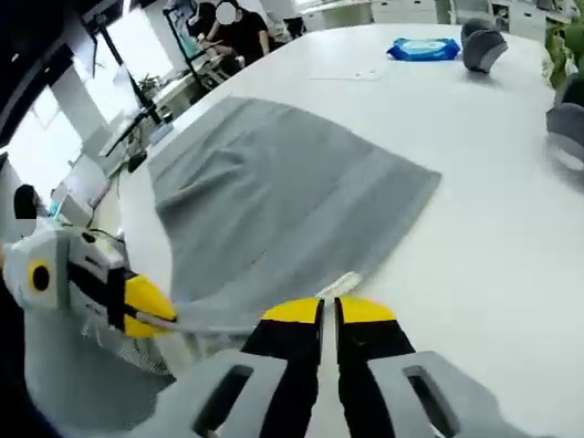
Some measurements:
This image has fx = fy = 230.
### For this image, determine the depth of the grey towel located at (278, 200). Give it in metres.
About 0.289 metres

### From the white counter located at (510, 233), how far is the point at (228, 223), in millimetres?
About 324 millimetres

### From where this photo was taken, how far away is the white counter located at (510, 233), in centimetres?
About 14.4 centimetres

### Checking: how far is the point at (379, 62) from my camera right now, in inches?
About 16.9 inches

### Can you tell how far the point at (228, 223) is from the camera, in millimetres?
About 303 millimetres

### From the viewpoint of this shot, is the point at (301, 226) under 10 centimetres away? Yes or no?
No

